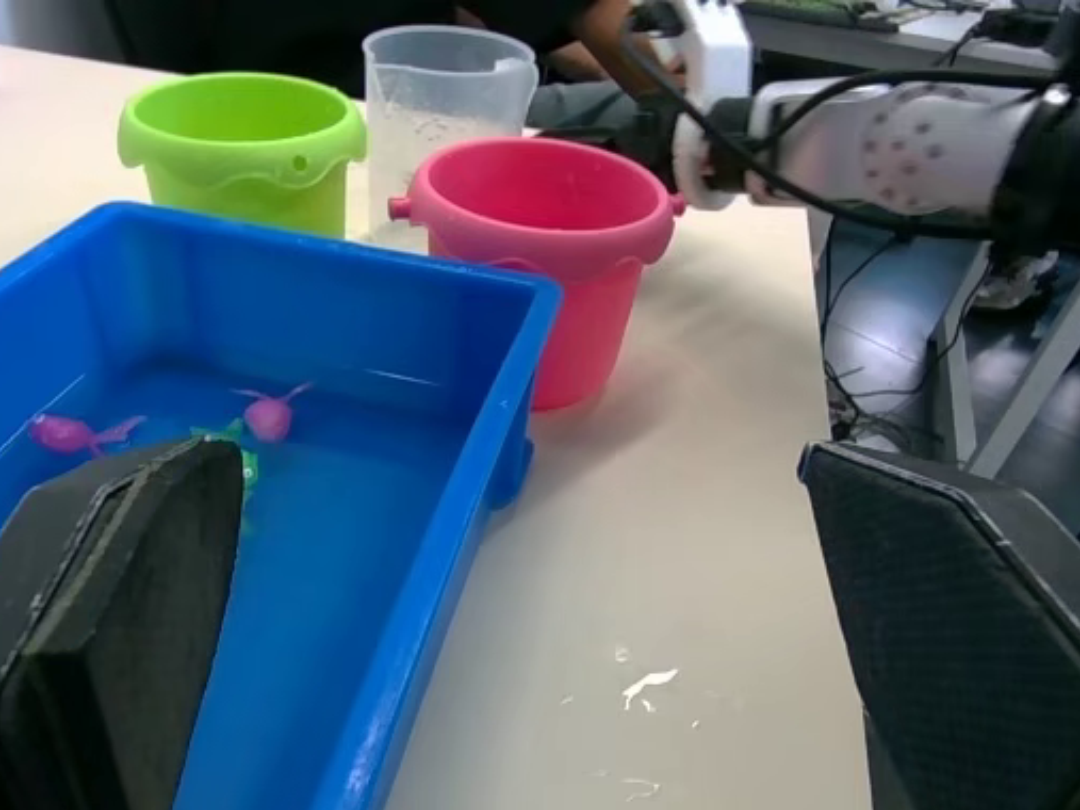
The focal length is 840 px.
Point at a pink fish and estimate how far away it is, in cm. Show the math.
Position in the image: (64, 435)
Edges: (28, 433), (126, 436)
Size in the image = √((126 - 28)² + (436 - 433)²) = 98 px
Physical size ≈ 3.6 cm
Distance from the camera = focal length × physical size / size in the image = 840 × 3.6 / 98 = 30.9 cm
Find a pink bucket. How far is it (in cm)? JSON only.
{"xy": [576, 214], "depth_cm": 38.9}
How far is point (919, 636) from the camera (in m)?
0.076
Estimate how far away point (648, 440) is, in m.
0.378
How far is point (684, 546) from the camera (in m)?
0.330
